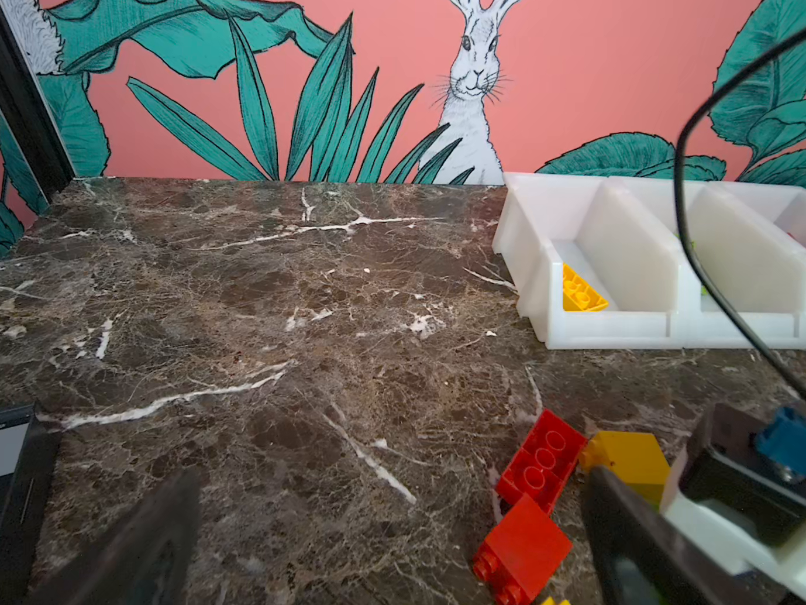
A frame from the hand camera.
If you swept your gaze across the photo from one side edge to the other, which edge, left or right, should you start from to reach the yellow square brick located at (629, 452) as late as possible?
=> left
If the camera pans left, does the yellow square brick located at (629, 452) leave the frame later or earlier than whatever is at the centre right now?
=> earlier
